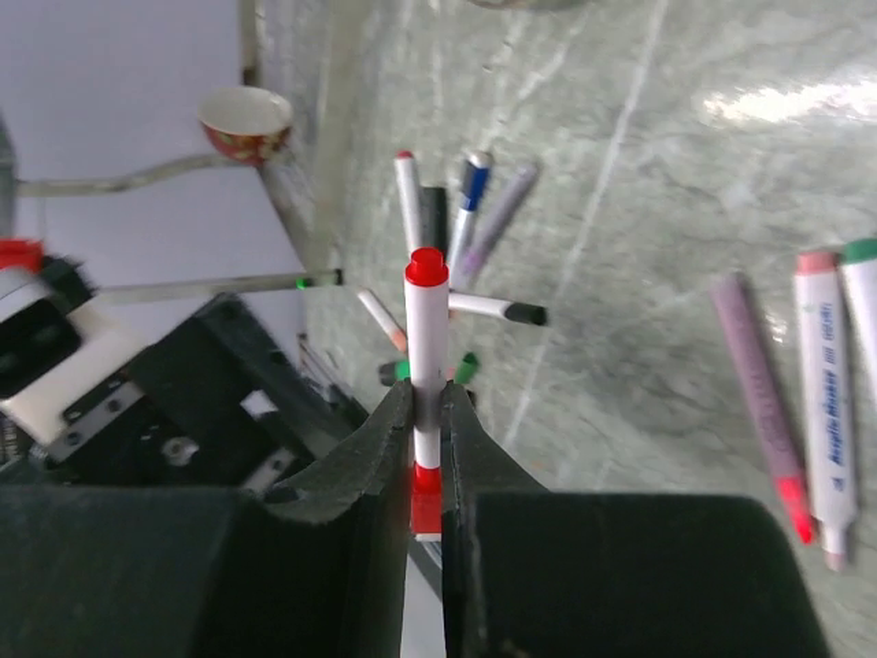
Quick question, how long is the slim white pen seen at (820, 328), in m?
0.114
Work out whether the small green pen cap seen at (467, 369) or the slim white pen seen at (820, 328) is the more distant one.
small green pen cap
